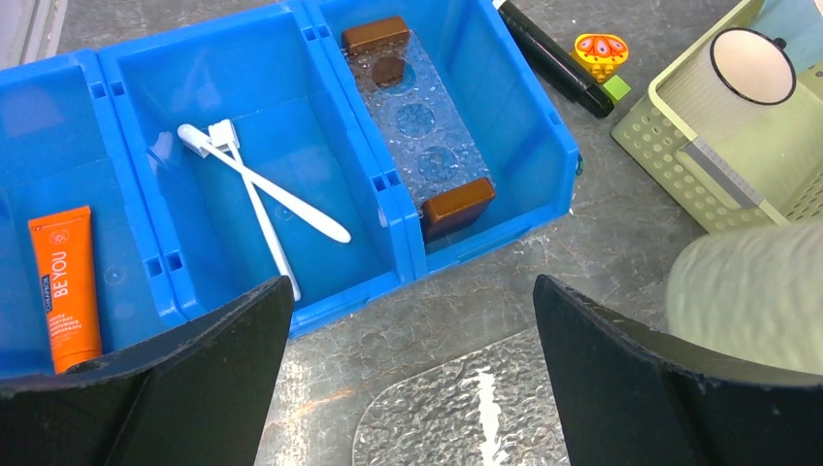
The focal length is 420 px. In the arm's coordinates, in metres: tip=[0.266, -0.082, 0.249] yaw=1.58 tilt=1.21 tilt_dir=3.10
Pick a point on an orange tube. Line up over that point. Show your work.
Orange tube: at (66, 287)
Going straight down, the gripper lands at: (381, 339)
Error right in the image: about -0.250 m
Error up in the image: about 0.036 m
Image right, in the arm's axes = (cos(yaw), sin(yaw)) = (cos(1.58), sin(1.58)) = (-0.009, 1.000)
Image up, in the arm's axes = (-sin(yaw), cos(yaw)) = (-1.000, -0.009)
Move = error right * image right + error up * image up = -0.250 * (-0.009, 1.000) + 0.036 * (-1.000, -0.009) = (-0.034, -0.250) m
Goal = tip + move = (0.266, -0.082) + (-0.034, -0.250) = (0.232, -0.332) m
Distance to move = sqrt((-0.034)^2 + (-0.250)^2) = 0.252 m
Lined up before the move (within 0.02 m)? 0.252 >= 0.02, so no
